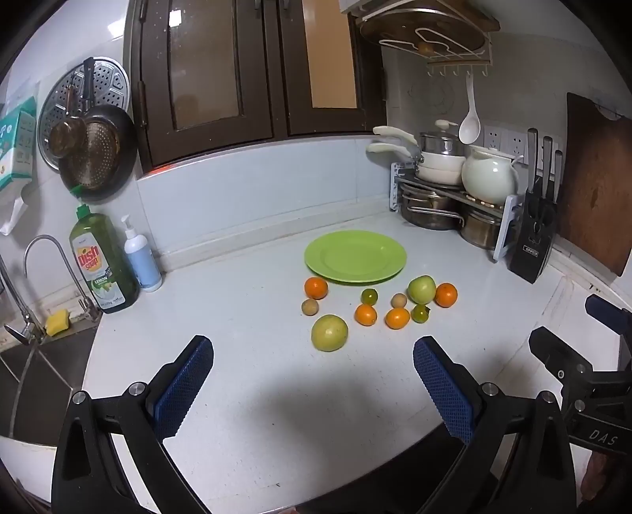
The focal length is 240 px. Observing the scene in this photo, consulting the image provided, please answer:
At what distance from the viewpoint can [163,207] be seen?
0.494 meters

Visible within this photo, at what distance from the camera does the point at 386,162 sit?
27.64 inches

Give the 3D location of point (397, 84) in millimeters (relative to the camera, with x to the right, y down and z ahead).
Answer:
(272, -594, 584)

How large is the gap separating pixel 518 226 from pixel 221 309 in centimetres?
72.8

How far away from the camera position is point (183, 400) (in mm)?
74

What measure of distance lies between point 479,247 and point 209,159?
723mm

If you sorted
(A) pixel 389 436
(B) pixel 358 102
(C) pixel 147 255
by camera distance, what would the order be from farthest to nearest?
(B) pixel 358 102
(C) pixel 147 255
(A) pixel 389 436

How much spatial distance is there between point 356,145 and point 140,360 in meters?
0.737

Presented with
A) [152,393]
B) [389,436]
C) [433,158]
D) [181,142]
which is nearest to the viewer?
[152,393]

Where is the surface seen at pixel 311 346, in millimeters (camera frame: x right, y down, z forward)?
(-3, 114, 339)

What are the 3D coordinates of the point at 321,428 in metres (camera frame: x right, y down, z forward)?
(0.009, 0.181, 0.233)

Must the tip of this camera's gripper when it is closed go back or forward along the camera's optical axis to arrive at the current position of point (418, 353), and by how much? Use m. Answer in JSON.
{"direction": "back", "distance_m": 0.030}

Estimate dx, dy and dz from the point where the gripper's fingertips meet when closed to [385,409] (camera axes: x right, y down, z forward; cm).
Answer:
(8.6, 13.2, 11.4)

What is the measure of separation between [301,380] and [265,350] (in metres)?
0.077

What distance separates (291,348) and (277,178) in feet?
1.424

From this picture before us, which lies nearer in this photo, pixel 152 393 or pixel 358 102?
pixel 152 393

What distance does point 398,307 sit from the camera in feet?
1.161

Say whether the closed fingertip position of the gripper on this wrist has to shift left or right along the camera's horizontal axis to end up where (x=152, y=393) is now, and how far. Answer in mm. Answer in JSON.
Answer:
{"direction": "left", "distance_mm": 55}

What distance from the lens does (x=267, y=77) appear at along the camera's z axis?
498 mm

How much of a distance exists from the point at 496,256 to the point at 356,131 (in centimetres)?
55.1

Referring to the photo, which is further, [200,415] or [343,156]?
[343,156]

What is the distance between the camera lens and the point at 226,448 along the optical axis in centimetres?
20.8

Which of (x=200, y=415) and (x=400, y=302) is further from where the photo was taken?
(x=400, y=302)

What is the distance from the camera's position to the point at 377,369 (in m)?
0.295

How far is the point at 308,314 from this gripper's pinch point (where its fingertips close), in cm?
26.2

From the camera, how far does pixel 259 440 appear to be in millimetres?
220

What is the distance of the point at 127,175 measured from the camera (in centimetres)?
40.5
